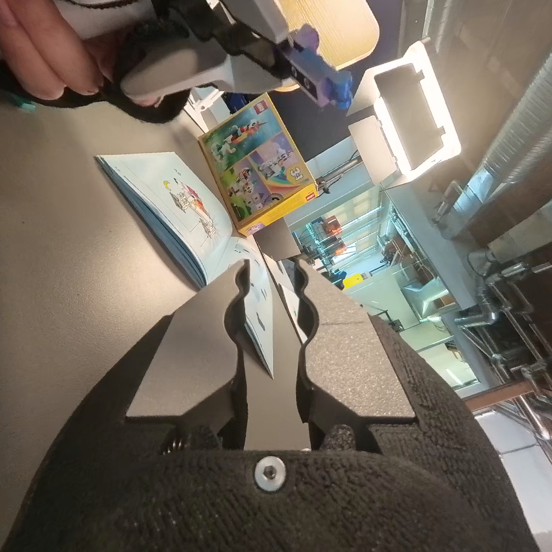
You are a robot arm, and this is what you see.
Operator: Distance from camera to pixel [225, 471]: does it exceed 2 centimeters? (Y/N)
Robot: Y
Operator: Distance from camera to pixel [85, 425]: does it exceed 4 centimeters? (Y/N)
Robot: Y
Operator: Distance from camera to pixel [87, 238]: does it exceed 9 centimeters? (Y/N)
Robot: Y
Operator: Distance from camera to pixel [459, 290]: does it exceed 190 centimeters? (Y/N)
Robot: Y
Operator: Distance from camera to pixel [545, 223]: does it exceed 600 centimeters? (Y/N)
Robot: N
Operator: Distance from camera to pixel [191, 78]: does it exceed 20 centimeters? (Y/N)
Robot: N
